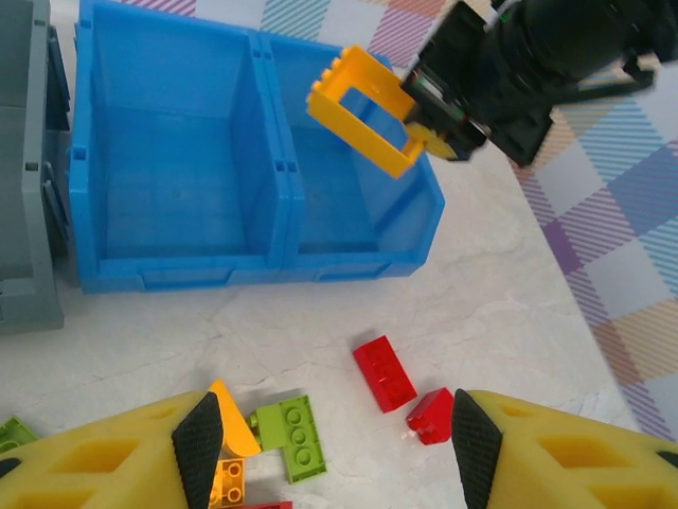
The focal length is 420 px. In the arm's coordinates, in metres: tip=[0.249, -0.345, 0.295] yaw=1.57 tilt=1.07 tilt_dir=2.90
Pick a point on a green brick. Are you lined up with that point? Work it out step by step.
Green brick: at (19, 435)
Where the gripper would land if it went straight down: (188, 485)
Error right in the picture ~ -0.113 m
Error up in the picture ~ 0.025 m
Picture right, in the arm's axes = (cos(yaw), sin(yaw)) = (cos(1.57), sin(1.57)) = (0.001, 1.000)
Picture up, in the arm's axes = (-sin(yaw), cos(yaw)) = (-1.000, 0.001)
Move = error right * picture right + error up * picture up = -0.113 * (0.001, 1.000) + 0.025 * (-1.000, 0.001) = (-0.025, -0.113) m
Goal = tip + move = (0.249, -0.345) + (-0.025, -0.113) = (0.224, -0.458) m
Length of the move = sqrt((-0.025)**2 + (-0.113)**2) = 0.116 m
Lined up (within 0.02 m)? 0.116 >= 0.02, so no
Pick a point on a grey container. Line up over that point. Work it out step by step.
Grey container: at (34, 90)
Where the gripper would land if it went straight down: (188, 485)
Error right in the picture ~ -0.157 m
Error up in the picture ~ 0.229 m
Picture right, in the arm's axes = (cos(yaw), sin(yaw)) = (cos(1.57), sin(1.57)) = (0.001, 1.000)
Picture up, in the arm's axes = (-sin(yaw), cos(yaw)) = (-1.000, 0.001)
Move = error right * picture right + error up * picture up = -0.157 * (0.001, 1.000) + 0.229 * (-1.000, 0.001) = (-0.229, -0.157) m
Goal = tip + move = (0.249, -0.345) + (-0.229, -0.157) = (0.020, -0.502) m
Length of the move = sqrt((-0.229)**2 + (-0.157)**2) = 0.278 m
Lined up to begin with (within 0.02 m)? 0.278 >= 0.02, so no
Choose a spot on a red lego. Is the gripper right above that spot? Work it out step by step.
Red lego: at (387, 379)
Where the gripper would land if it went straight down: (188, 485)
Error right in the picture ~ 0.158 m
Error up in the picture ~ 0.088 m
Picture right, in the arm's axes = (cos(yaw), sin(yaw)) = (cos(1.57), sin(1.57)) = (0.001, 1.000)
Picture up, in the arm's axes = (-sin(yaw), cos(yaw)) = (-1.000, 0.001)
Move = error right * picture right + error up * picture up = 0.158 * (0.001, 1.000) + 0.088 * (-1.000, 0.001) = (-0.088, 0.158) m
Goal = tip + move = (0.249, -0.345) + (-0.088, 0.158) = (0.161, -0.187) m
Length of the move = sqrt((-0.088)**2 + 0.158**2) = 0.181 m
Lined up (within 0.02 m)? 0.181 >= 0.02, so no
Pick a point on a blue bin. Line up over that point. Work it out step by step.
Blue bin: at (208, 182)
Where the gripper would land if it went straight down: (188, 485)
Error right in the picture ~ -0.030 m (measured in the arm's xy plane; from this camera angle, the point appears right of the landing spot)
Error up in the picture ~ 0.278 m
Picture right, in the arm's axes = (cos(yaw), sin(yaw)) = (cos(1.57), sin(1.57)) = (0.001, 1.000)
Picture up, in the arm's axes = (-sin(yaw), cos(yaw)) = (-1.000, 0.001)
Move = error right * picture right + error up * picture up = -0.030 * (0.001, 1.000) + 0.278 * (-1.000, 0.001) = (-0.278, -0.030) m
Goal = tip + move = (0.249, -0.345) + (-0.278, -0.030) = (-0.029, -0.375) m
Length of the move = sqrt((-0.278)**2 + (-0.030)**2) = 0.280 m
Lined up to begin with (within 0.02 m)? 0.280 >= 0.02, so no
